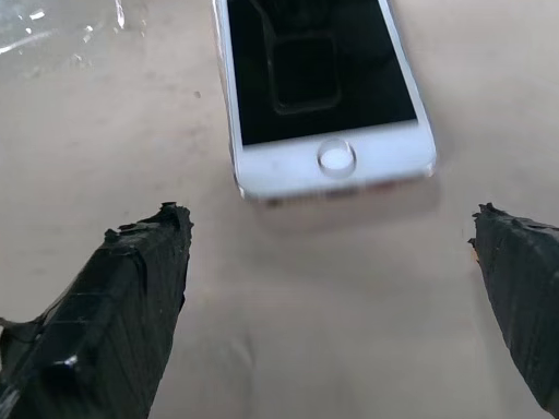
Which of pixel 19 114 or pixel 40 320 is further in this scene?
pixel 19 114

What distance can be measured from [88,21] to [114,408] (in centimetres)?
14.1

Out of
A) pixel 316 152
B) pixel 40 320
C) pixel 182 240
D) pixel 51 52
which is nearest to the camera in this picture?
pixel 40 320

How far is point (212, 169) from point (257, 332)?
0.051 meters

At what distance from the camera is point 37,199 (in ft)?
0.445

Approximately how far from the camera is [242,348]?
0.112 metres

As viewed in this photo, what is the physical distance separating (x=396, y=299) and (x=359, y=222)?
24 millimetres

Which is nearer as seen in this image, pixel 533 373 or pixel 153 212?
pixel 533 373

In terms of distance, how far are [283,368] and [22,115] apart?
4.70 inches

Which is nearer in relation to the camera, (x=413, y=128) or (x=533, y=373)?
(x=533, y=373)

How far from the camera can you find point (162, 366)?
3.28 inches

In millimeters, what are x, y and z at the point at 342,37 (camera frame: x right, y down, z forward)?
(20, -56, 136)

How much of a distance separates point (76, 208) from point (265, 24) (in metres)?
0.085

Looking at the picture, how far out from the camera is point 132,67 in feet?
0.487

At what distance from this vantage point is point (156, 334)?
0.258ft

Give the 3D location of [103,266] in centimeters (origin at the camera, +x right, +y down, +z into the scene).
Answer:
(-2.8, 0.9, 6.9)

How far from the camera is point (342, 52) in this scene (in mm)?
133

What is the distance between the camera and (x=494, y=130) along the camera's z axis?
13.0cm

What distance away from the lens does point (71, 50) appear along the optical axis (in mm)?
152

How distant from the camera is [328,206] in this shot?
0.125m

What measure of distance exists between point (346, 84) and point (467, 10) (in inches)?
2.28

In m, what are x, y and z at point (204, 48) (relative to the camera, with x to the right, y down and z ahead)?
(-0.026, -0.056, 0.148)

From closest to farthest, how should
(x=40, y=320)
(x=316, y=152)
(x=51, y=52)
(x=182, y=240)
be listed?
1. (x=40, y=320)
2. (x=182, y=240)
3. (x=316, y=152)
4. (x=51, y=52)
